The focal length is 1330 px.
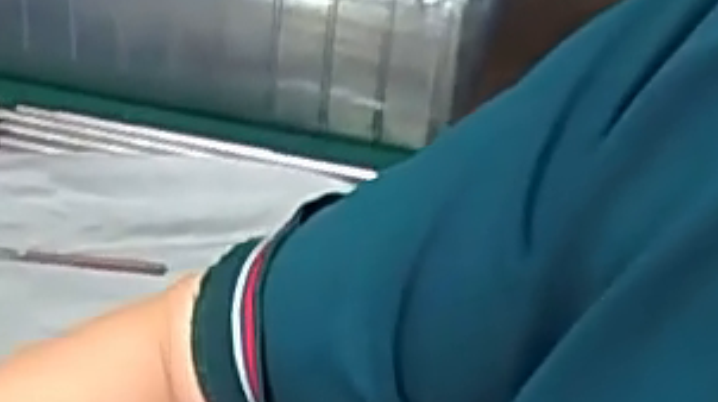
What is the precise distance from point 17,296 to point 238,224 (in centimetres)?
10.9

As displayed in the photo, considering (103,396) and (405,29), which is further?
(405,29)

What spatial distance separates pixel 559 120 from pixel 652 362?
5.8cm

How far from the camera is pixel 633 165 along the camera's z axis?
10.41 inches

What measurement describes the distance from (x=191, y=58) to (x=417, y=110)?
12.9 centimetres

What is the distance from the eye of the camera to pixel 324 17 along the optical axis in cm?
65.4

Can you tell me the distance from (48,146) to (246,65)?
0.374 ft

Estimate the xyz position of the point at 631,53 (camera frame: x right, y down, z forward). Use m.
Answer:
(0.054, -0.029, 0.271)

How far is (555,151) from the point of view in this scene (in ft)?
0.93

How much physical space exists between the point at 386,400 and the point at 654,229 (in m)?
0.09

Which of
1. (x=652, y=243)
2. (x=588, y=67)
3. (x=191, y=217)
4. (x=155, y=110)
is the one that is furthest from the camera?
(x=155, y=110)

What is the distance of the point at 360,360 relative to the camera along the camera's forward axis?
312 millimetres

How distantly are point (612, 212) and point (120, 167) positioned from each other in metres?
0.40

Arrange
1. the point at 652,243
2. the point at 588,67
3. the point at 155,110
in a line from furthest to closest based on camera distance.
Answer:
the point at 155,110, the point at 588,67, the point at 652,243

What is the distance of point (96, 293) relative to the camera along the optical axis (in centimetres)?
57.8

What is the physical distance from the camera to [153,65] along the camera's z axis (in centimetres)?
70.1

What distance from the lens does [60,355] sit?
1.228ft

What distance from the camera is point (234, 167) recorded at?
63.8cm

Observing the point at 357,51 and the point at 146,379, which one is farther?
the point at 357,51

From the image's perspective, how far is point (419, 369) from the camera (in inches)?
12.15

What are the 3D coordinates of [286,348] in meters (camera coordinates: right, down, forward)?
(-0.018, 0.036, 0.325)

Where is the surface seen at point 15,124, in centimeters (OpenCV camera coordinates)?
(-17.3, -3.8, 65.8)

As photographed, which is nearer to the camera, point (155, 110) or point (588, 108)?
point (588, 108)
